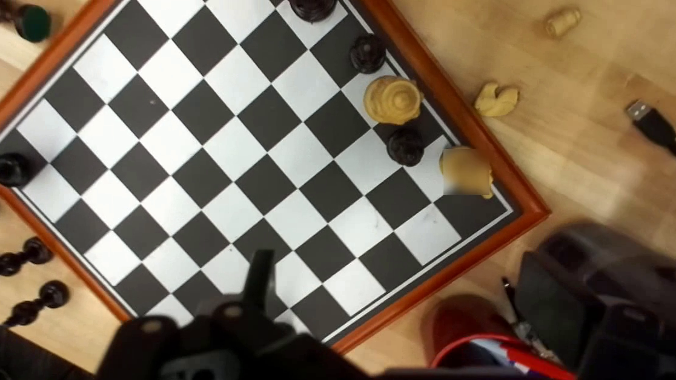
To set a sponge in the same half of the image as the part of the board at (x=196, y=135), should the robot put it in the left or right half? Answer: left
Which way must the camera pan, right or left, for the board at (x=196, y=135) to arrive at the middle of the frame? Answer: left
